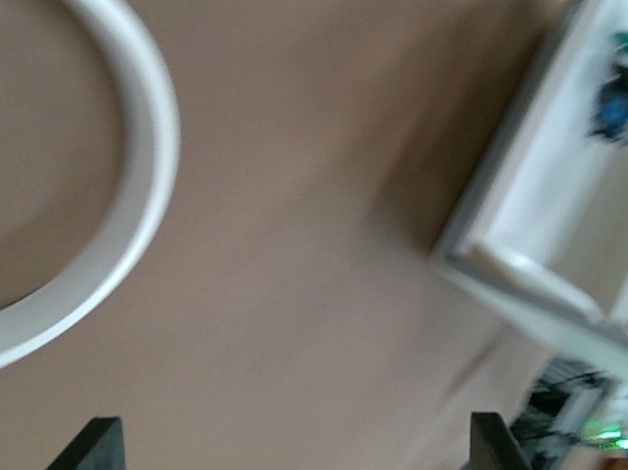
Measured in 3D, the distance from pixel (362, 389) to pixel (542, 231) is 0.201 metres.
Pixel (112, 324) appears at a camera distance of 0.297 metres.
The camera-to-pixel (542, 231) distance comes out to 0.446 metres.
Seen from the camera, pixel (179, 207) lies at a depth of 0.299 metres.
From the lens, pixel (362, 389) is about 0.511 metres away.
